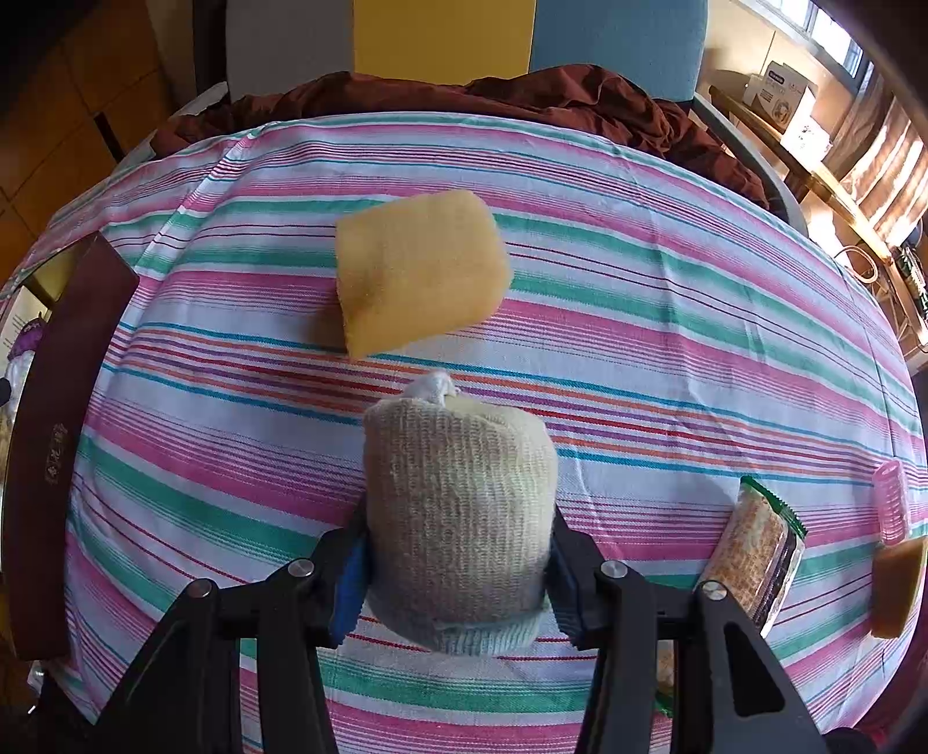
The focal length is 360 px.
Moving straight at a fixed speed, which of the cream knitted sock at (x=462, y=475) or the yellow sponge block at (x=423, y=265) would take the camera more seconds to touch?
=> the yellow sponge block
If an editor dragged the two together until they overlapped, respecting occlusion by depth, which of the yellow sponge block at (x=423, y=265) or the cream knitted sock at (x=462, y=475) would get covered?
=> the yellow sponge block
